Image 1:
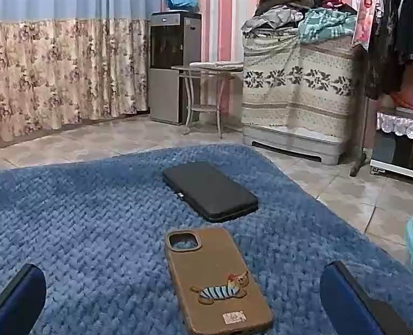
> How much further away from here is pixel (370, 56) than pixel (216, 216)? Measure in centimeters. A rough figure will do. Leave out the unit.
134
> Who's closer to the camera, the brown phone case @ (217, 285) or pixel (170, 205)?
brown phone case @ (217, 285)
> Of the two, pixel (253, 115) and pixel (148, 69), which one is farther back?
pixel (148, 69)
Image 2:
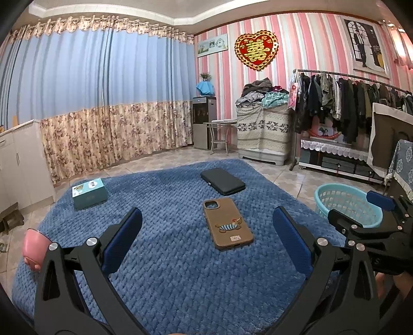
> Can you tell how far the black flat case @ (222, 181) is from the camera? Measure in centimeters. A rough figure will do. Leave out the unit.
48
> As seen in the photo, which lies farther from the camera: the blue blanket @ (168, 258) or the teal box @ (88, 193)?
teal box
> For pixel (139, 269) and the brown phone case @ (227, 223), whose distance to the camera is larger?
brown phone case @ (227, 223)
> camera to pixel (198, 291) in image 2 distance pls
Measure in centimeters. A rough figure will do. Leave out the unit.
17
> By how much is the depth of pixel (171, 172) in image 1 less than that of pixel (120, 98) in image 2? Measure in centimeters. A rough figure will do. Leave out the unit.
159
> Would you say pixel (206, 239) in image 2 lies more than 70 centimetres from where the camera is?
No
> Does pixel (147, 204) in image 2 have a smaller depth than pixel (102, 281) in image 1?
No
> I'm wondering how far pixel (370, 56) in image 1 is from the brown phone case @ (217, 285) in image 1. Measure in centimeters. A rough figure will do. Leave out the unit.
191
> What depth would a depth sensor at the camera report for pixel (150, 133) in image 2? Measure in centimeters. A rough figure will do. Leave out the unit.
268
